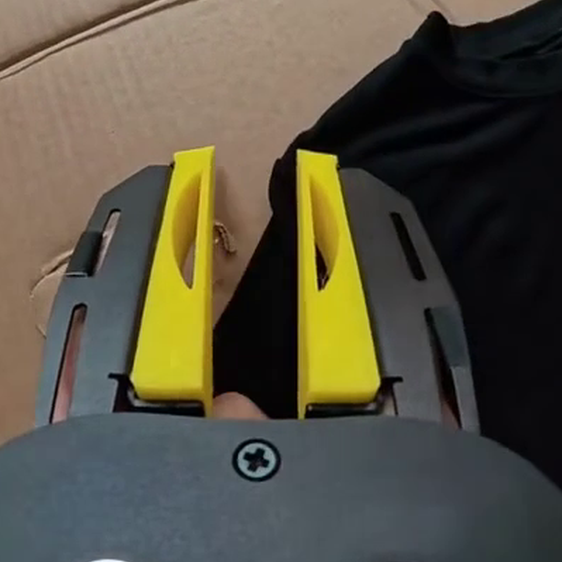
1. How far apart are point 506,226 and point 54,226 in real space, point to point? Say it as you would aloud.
thirty-one centimetres
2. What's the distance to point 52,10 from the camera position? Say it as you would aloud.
twenty-four centimetres
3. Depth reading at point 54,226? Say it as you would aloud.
twenty-four centimetres
